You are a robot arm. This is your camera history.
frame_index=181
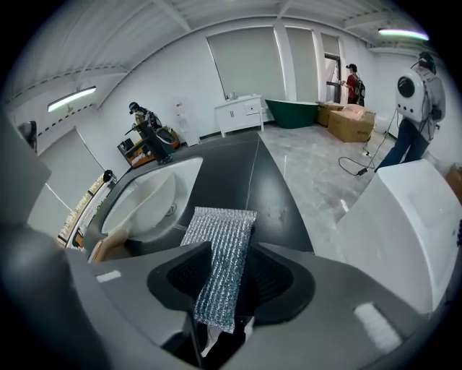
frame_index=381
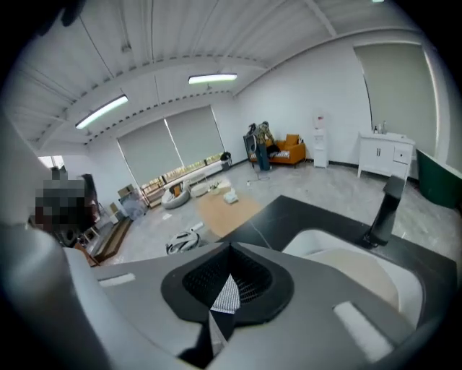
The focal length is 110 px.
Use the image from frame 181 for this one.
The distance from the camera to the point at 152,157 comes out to 2.69 m.
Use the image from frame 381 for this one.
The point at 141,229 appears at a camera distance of 2.15 m.
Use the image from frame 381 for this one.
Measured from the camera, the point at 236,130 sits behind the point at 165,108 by 1.37 m.
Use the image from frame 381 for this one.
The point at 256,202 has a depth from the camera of 1.08 m.
